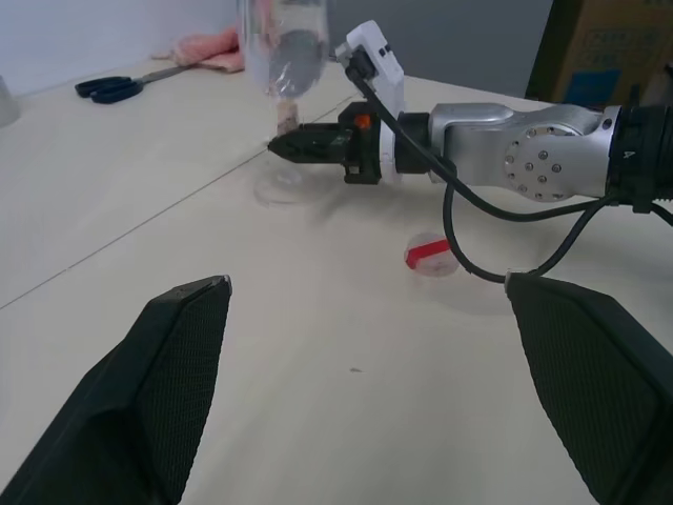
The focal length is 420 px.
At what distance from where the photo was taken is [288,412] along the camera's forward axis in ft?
0.736

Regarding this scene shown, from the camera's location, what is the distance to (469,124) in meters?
0.301

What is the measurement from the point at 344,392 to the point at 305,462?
0.044m

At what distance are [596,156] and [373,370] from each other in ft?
0.646

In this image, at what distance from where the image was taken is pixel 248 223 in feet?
1.156

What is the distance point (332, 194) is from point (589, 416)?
32.9cm

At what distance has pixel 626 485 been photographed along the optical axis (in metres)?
0.063

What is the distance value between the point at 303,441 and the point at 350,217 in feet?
0.643

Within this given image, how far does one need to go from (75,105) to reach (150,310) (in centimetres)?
62.2

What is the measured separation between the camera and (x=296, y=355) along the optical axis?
0.253 metres

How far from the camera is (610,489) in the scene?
66 millimetres

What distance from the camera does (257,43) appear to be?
30.1cm

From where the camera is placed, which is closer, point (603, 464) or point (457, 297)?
point (603, 464)

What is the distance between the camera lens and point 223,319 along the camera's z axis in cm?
9.7

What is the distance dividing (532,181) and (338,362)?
185mm

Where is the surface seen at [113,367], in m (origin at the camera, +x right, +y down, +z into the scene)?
(-0.034, 0.017, 0.062)

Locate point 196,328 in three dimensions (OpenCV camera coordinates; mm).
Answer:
(-27, 14, 79)

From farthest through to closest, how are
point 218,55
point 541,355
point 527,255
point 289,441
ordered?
point 218,55 → point 527,255 → point 289,441 → point 541,355

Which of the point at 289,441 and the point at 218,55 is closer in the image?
the point at 289,441

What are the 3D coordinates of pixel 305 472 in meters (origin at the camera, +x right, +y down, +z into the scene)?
(-0.016, 0.105, 0.200)

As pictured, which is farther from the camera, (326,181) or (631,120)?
(326,181)

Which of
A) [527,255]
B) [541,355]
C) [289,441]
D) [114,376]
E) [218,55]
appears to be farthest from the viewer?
[218,55]

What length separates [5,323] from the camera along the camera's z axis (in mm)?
270
